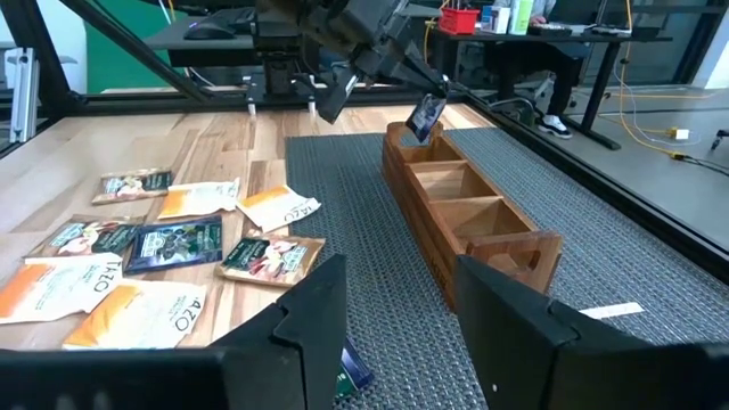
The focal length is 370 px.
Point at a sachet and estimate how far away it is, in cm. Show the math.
Location: (427, 114)
Opposite edges: (414, 134), (435, 95)
Apparent size = sqrt((435 - 414)^2 + (134 - 95)^2) = 44 px
Real size ≈ 4.5 cm
Depth = focal length * real size / apparent size = 370 * 4.5 / 44 = 37.8 cm
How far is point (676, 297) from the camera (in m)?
0.295
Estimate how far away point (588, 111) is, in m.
2.952
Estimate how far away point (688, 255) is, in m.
0.338
